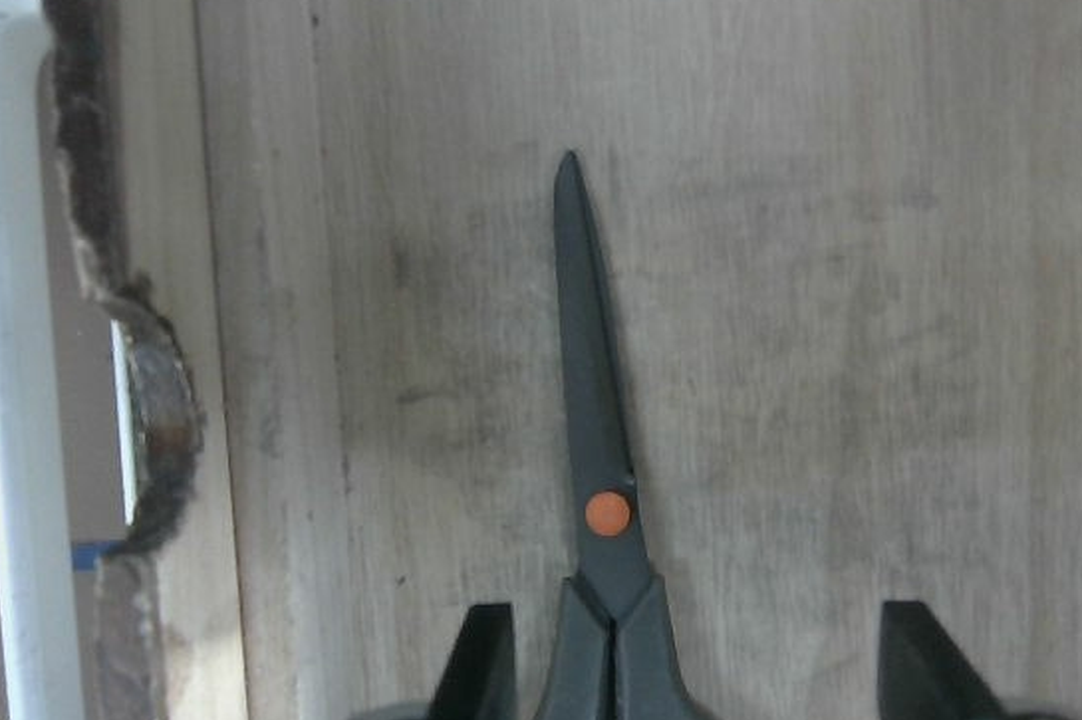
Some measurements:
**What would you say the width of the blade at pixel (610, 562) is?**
The physical width of the blade at pixel (610, 562) comes out to 0.012 m.

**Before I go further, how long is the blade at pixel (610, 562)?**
The estimated length of the blade at pixel (610, 562) is 0.096 m.

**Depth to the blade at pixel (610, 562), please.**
Along the camera's viewing axis, the blade at pixel (610, 562) is 0.207 m out.

